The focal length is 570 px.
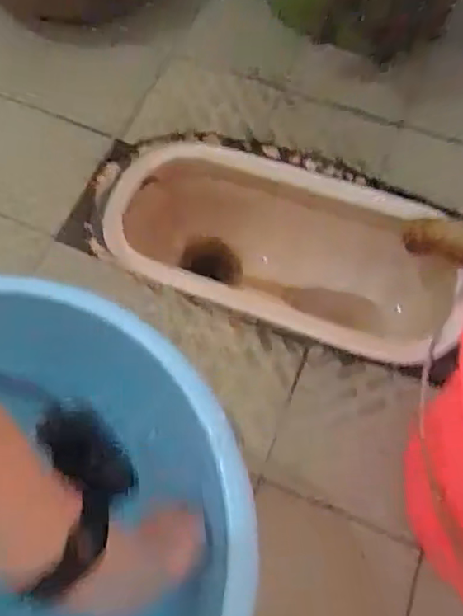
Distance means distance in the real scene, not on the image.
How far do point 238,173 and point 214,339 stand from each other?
0.967 feet

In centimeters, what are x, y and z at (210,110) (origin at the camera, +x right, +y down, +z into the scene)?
(-3.6, -34.5, 101.0)

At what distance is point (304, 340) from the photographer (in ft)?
2.547

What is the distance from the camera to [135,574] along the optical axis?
36.9cm

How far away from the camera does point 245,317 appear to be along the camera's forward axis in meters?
0.793

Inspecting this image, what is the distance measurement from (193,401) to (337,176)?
0.608m

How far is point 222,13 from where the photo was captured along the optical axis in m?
0.974

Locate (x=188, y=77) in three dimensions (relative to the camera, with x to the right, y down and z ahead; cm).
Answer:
(-7.4, -39.9, 99.9)

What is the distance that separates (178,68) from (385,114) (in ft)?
1.168

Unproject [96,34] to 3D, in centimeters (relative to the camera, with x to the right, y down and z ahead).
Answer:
(-22.8, -46.1, 96.8)

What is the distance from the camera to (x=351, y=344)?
77.0 centimetres

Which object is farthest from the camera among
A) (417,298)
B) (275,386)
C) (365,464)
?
(417,298)

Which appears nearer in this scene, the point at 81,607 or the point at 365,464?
the point at 81,607

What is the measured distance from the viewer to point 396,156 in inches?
39.01

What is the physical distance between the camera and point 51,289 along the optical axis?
41.4 cm

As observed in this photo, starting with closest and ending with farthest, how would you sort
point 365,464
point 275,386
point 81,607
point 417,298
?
point 81,607
point 365,464
point 275,386
point 417,298

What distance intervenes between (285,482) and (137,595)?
34.4 centimetres

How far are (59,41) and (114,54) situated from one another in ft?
0.305

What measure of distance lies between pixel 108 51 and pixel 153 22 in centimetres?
9.1

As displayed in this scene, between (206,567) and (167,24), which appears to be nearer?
(206,567)

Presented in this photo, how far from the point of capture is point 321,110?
3.217ft

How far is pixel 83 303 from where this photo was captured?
16.32 inches

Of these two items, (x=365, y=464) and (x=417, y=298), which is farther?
(x=417, y=298)
